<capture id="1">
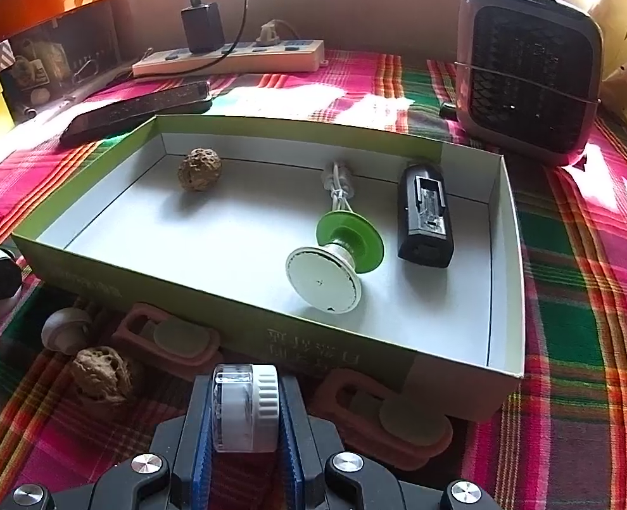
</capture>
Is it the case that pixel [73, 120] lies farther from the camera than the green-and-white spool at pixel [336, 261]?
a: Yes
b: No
a
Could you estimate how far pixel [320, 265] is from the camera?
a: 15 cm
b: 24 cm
a
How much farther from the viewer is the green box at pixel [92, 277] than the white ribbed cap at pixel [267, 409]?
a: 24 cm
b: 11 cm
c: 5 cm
c
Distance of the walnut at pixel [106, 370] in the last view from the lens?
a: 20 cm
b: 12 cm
b
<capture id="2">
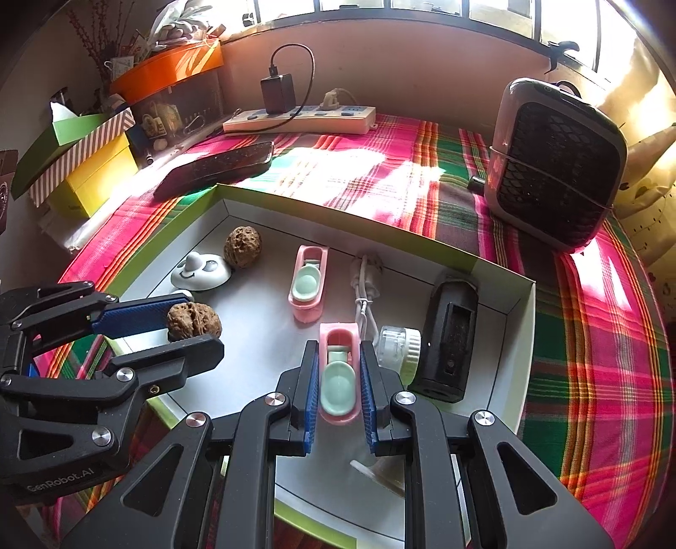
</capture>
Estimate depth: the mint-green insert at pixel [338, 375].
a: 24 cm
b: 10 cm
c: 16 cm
b
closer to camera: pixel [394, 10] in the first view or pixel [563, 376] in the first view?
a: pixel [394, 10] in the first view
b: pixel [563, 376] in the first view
b
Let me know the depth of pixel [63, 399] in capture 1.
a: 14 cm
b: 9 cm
a
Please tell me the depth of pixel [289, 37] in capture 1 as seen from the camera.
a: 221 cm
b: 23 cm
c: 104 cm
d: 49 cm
d
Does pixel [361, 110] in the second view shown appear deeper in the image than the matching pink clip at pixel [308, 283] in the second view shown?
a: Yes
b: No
a
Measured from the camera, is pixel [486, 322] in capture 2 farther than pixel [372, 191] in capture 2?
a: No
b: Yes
a
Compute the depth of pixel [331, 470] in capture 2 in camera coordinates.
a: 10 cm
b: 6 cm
a
